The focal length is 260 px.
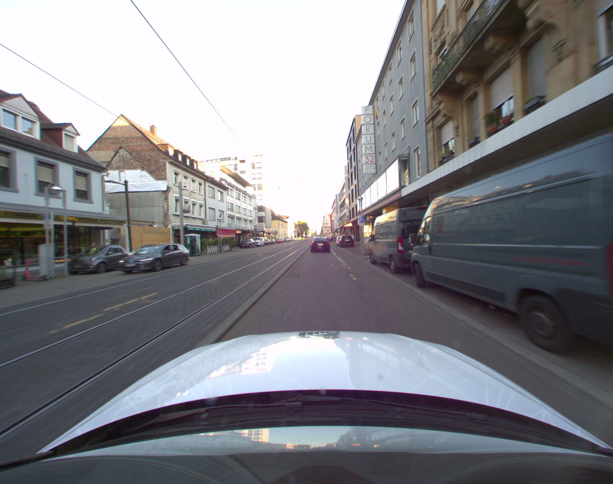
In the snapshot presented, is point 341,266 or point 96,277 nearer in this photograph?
point 341,266

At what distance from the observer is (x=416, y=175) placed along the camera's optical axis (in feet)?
55.5

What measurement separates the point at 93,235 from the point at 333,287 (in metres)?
20.7

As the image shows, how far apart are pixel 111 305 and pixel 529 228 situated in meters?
8.18

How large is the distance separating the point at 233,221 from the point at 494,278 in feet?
164

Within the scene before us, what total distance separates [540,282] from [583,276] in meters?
0.50

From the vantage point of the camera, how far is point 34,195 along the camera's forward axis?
15.4 metres

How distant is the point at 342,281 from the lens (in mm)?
8427

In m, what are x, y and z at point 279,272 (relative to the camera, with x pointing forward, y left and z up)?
(10.42, 1.08, -1.22)

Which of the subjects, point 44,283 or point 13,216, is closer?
point 44,283

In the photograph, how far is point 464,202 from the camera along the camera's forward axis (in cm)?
475

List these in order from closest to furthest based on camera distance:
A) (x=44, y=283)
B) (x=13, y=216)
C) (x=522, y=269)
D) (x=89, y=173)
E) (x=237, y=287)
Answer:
(x=522, y=269) → (x=237, y=287) → (x=44, y=283) → (x=13, y=216) → (x=89, y=173)

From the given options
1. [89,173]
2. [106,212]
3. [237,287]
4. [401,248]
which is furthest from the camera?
[106,212]

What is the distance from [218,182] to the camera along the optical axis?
40.6 meters

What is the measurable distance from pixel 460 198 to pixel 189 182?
34.4 metres

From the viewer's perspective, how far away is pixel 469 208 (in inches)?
178

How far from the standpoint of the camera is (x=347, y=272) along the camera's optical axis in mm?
10465

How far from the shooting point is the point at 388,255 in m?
10.3

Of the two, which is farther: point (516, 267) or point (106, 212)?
point (106, 212)

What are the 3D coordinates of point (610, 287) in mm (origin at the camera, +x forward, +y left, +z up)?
(2359, -2925, -431)

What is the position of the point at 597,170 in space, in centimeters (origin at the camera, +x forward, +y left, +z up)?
(239, -287, 70)

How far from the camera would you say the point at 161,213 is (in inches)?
1107

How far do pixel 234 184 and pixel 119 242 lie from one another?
26.6m
